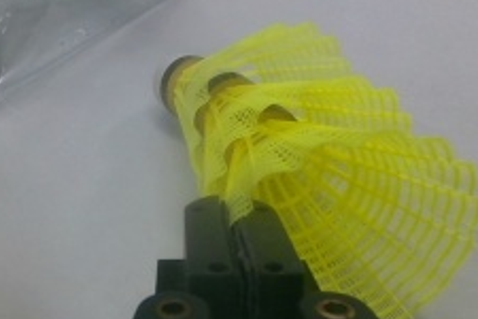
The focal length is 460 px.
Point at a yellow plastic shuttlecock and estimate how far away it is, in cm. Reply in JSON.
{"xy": [255, 86], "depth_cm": 13.9}
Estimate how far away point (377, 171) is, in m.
0.14
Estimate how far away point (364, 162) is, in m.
0.14
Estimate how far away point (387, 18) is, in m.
0.23
